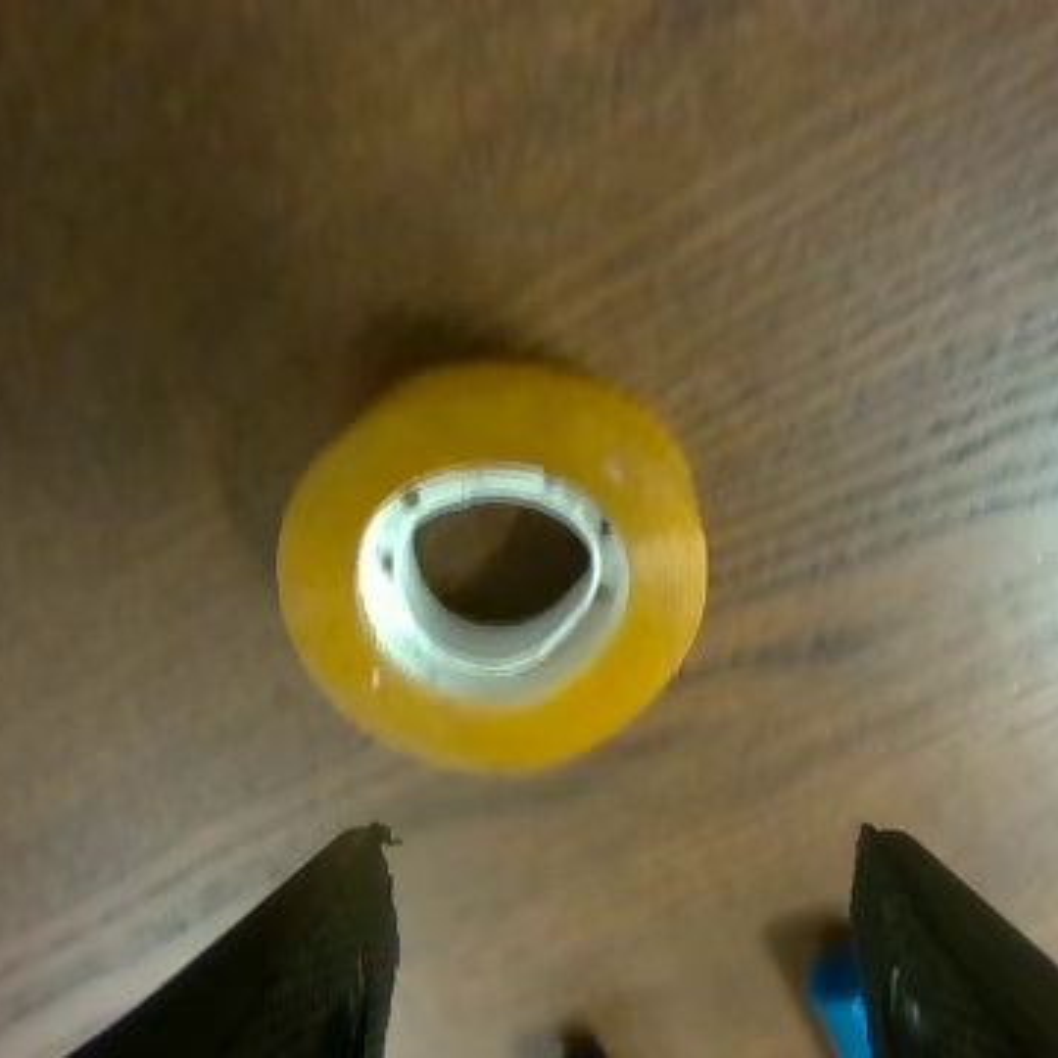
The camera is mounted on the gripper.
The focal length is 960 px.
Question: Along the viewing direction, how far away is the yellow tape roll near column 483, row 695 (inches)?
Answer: 5 inches

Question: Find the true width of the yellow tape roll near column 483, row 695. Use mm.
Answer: 55 millimeters

